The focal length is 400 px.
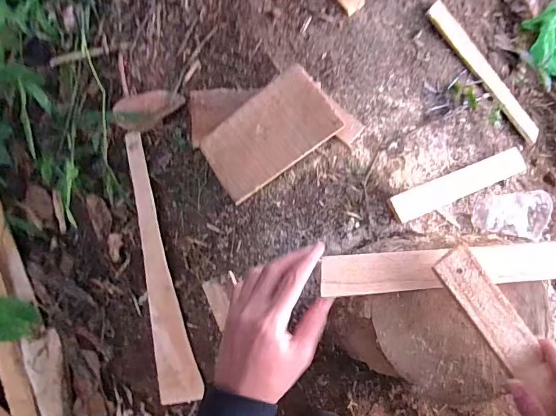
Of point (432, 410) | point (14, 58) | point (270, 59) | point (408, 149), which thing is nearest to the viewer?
point (432, 410)

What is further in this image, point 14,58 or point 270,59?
point 14,58

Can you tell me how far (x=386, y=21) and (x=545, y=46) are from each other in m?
0.35

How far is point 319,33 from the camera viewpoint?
2.041 feet

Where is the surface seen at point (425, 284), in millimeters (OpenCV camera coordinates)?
(144, 74, 363)

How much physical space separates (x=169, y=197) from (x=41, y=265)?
28.5 cm

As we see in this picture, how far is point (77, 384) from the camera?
675mm

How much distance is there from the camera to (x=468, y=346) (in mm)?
365

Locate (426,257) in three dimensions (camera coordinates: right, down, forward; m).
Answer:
(0.146, 0.048, 0.367)

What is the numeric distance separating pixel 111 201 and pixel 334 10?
44.6cm

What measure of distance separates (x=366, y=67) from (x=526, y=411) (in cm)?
49.7

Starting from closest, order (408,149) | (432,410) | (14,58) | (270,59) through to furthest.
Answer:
(432,410) → (408,149) → (270,59) → (14,58)

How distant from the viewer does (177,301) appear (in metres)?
0.59

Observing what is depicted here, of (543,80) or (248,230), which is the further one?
(543,80)

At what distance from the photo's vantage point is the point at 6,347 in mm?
719

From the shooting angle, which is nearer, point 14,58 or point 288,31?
point 288,31

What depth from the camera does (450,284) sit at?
0.34 metres

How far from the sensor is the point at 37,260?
74.8 cm

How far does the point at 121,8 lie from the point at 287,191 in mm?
373

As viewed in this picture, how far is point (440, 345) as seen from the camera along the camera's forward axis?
368 mm

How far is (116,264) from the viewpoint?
0.66 meters

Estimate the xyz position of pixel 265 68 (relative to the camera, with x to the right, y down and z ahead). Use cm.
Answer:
(-1.1, -20.3, 61.9)

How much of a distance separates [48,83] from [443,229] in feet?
2.12
